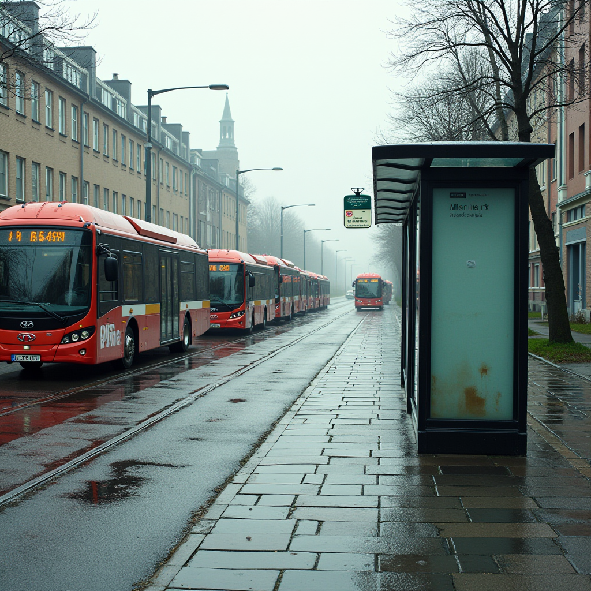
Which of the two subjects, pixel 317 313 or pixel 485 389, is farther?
pixel 317 313

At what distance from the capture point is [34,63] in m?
18.4

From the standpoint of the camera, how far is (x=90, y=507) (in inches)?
224

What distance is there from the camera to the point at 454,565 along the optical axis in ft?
14.0

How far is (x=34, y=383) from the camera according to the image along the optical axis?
13.5 meters

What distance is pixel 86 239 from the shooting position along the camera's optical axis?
13.6m

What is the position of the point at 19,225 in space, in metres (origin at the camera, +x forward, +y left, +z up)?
(13.66, 4.63, 1.17)

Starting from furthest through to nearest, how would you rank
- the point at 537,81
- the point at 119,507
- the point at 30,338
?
the point at 537,81
the point at 30,338
the point at 119,507

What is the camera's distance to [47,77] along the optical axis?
37.7m

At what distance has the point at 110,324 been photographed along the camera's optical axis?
46.6 ft

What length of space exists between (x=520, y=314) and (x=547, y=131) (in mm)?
37038

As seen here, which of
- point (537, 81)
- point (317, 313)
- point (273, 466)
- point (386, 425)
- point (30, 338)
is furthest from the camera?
point (317, 313)

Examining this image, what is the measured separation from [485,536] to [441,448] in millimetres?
2465

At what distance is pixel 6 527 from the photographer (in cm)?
518

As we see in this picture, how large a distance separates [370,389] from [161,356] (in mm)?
8066

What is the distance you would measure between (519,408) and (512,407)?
0.24 ft

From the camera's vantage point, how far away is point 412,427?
8625 mm

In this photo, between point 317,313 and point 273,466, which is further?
point 317,313

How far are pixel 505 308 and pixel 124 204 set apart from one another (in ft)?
152

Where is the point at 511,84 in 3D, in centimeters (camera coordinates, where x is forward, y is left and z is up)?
(1905, -506, 494)

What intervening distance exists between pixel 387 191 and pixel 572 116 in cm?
2899

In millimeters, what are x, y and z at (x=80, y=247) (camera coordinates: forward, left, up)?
(13531, 3575, 792)

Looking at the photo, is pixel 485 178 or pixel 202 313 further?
pixel 202 313
